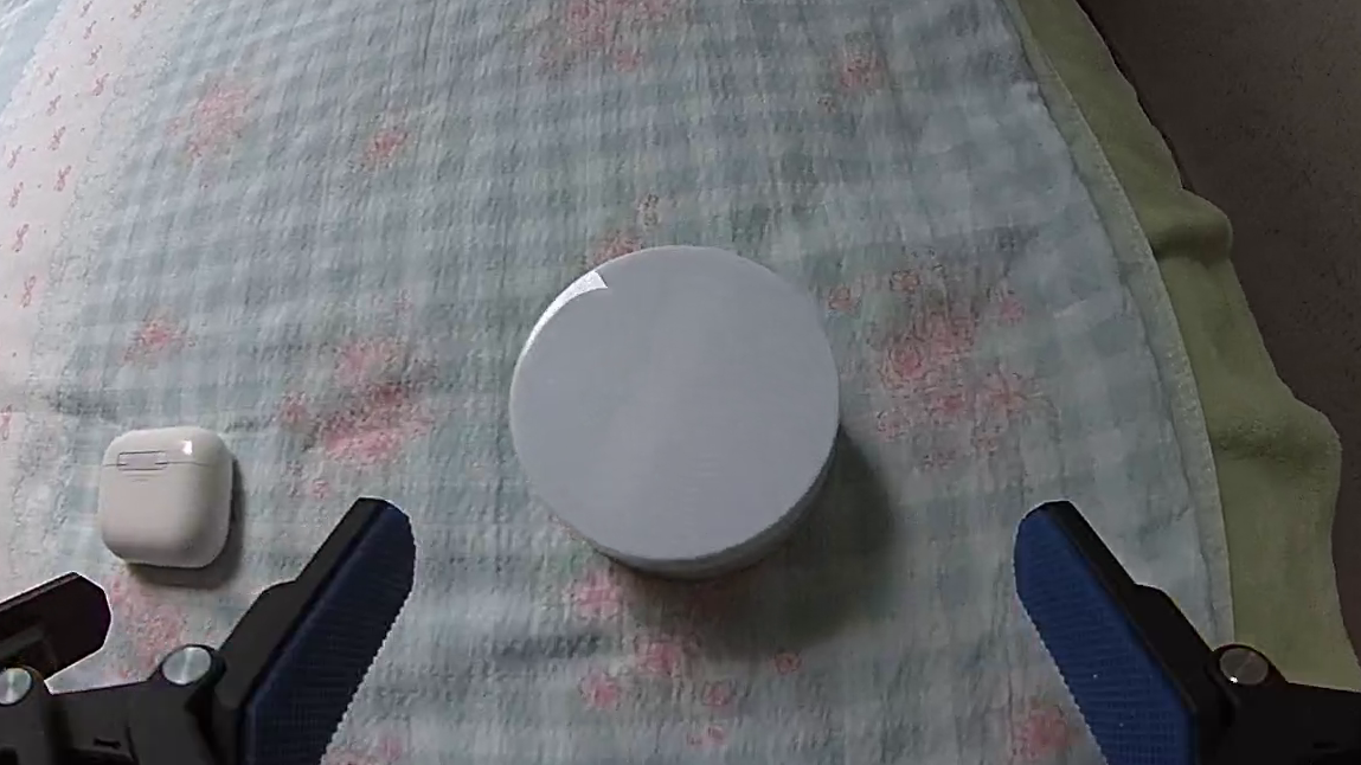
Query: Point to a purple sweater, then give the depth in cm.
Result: I can't see the purple sweater here.
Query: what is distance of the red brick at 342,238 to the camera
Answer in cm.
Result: I can't answer that: there isn't a red brick in the photo.
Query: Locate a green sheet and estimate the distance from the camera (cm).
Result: 1205,301, 19.0 cm
